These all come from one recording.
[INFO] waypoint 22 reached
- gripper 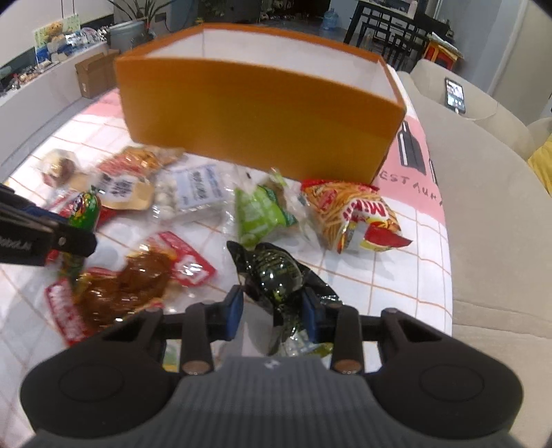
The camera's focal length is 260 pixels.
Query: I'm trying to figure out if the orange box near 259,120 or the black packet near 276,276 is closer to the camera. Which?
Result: the black packet
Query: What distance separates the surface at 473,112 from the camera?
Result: approx. 604 mm
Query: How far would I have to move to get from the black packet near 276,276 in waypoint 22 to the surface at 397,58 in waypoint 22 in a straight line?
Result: approx. 3830 mm
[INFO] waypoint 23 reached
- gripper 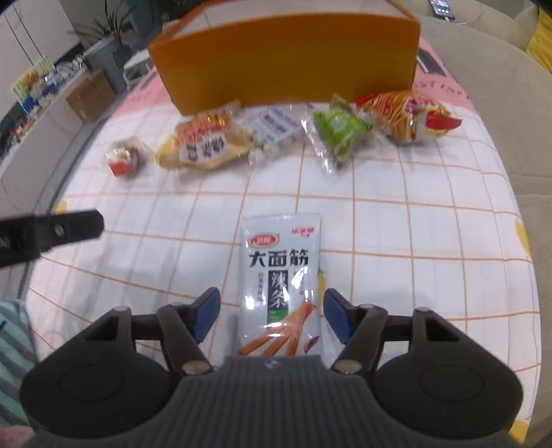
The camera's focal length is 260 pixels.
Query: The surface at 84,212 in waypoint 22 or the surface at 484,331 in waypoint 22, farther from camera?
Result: the surface at 484,331 in waypoint 22
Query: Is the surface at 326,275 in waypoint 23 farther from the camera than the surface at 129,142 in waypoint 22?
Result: no
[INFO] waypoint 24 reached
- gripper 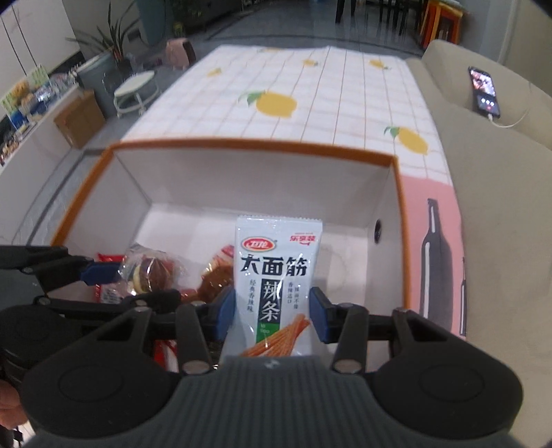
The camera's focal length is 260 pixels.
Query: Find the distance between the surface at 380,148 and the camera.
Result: approx. 355 mm
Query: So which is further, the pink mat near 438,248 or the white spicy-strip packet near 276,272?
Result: the pink mat
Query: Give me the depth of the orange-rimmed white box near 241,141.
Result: approx. 210 mm
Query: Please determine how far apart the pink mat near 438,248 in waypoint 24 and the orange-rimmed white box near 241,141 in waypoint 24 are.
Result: approx. 249 mm
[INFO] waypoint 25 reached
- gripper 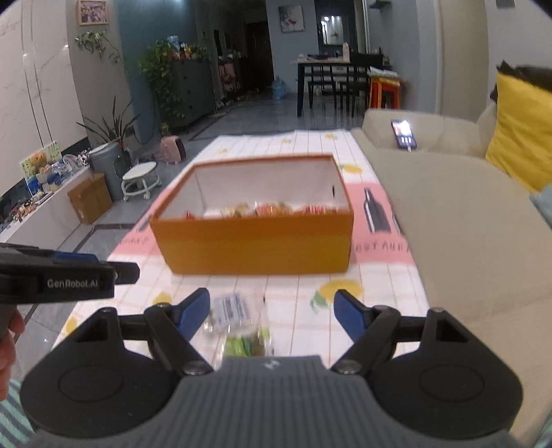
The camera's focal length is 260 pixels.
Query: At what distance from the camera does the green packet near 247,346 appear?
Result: approx. 269 mm
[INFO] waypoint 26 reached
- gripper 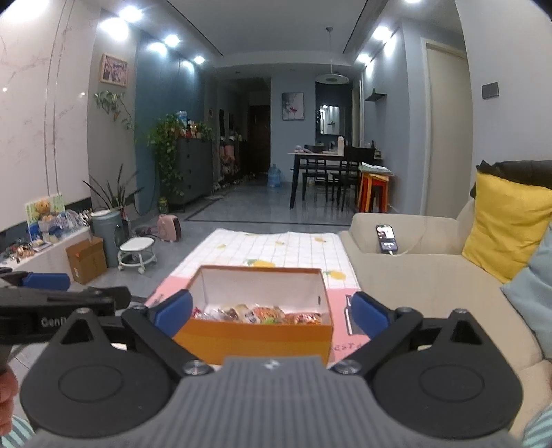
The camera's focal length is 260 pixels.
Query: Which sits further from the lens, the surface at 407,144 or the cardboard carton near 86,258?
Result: the surface at 407,144
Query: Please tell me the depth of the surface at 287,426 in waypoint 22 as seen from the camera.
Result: approx. 38 mm
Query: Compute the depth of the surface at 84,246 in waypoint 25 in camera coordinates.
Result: approx. 1238 mm
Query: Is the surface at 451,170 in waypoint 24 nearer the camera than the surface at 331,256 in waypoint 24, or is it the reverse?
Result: the surface at 331,256 in waypoint 24
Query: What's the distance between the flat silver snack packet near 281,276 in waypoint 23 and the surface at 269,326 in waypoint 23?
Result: approx. 36 mm
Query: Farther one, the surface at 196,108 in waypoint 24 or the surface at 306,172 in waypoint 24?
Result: the surface at 196,108 in waypoint 24
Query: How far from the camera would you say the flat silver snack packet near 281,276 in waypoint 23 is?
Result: approx. 178 mm
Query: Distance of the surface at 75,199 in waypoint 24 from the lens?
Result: approx. 203 mm
